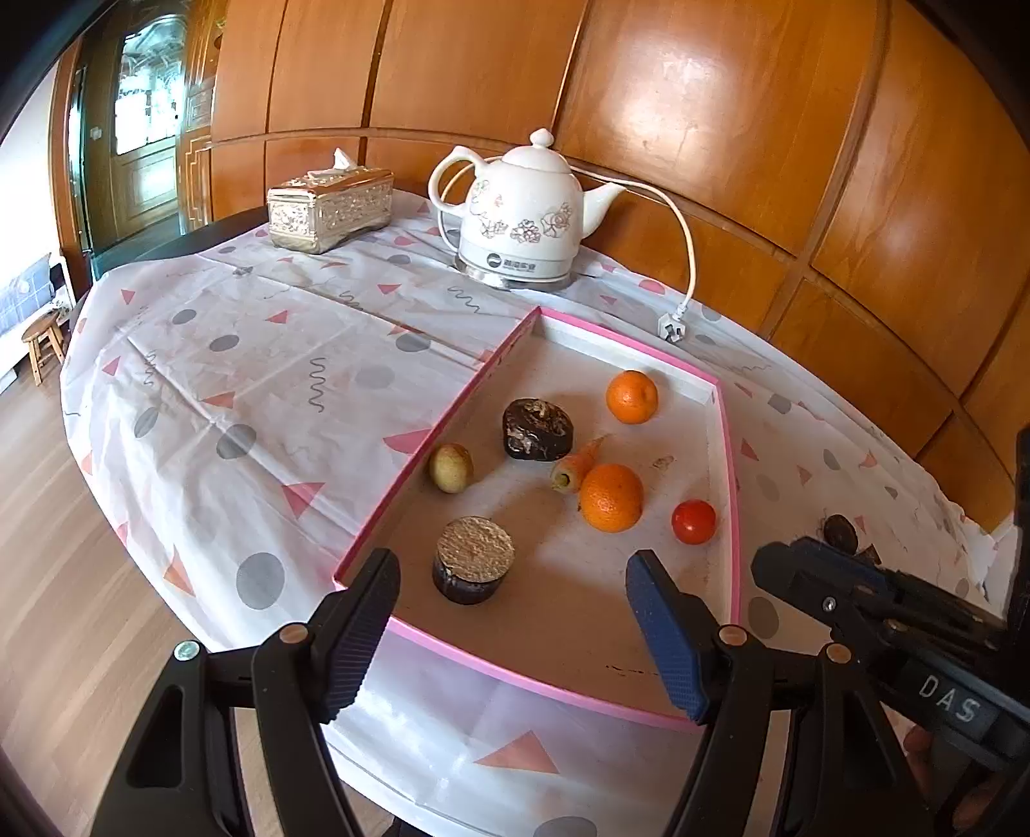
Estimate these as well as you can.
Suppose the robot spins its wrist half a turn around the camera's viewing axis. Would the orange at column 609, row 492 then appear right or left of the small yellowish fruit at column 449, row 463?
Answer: left
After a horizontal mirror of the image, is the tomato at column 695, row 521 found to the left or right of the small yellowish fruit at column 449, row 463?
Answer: left
